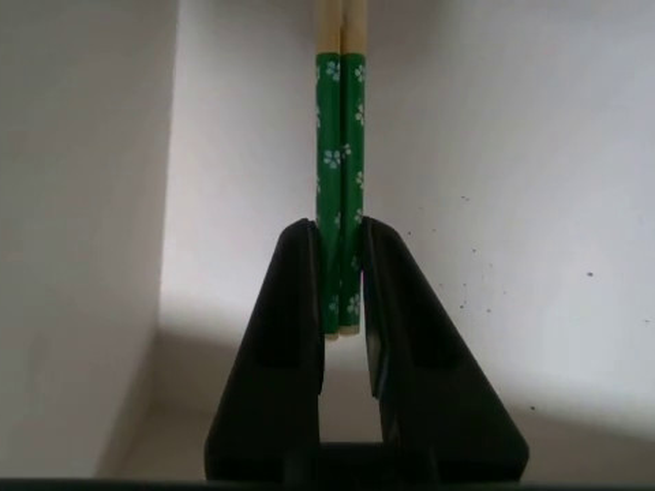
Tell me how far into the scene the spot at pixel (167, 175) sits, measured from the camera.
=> 0.202m.
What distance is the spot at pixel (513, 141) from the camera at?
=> 0.191m.
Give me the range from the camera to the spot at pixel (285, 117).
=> 0.191m.
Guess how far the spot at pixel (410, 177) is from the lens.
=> 0.201m.
